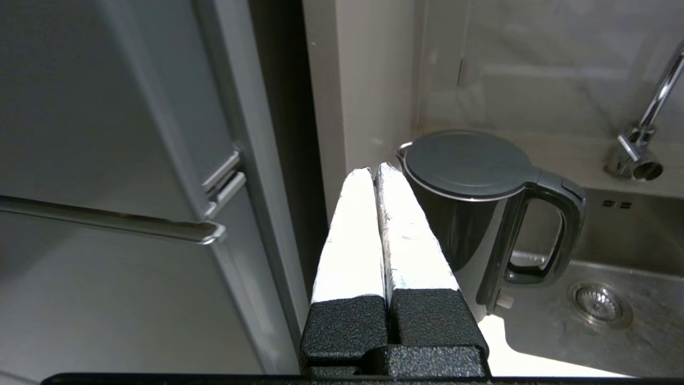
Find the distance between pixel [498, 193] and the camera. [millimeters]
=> 322 millimeters
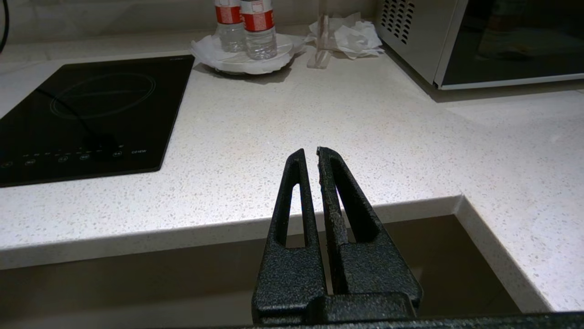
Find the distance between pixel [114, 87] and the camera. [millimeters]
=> 599 millimeters
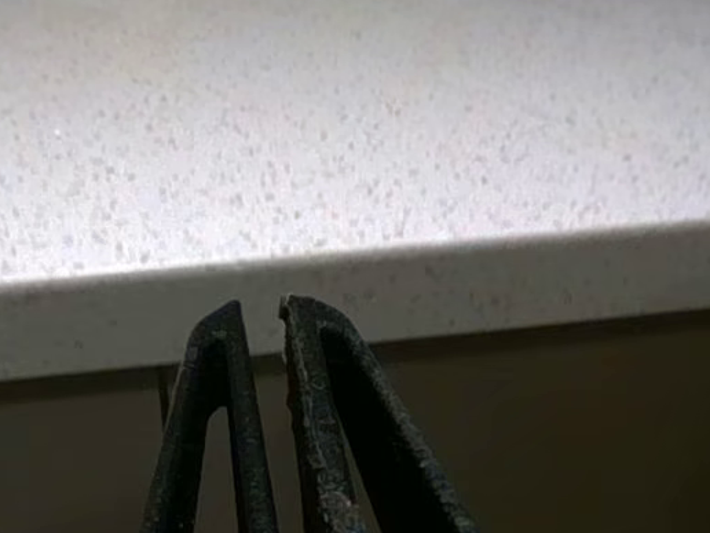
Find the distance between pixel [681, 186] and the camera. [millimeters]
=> 330 millimeters
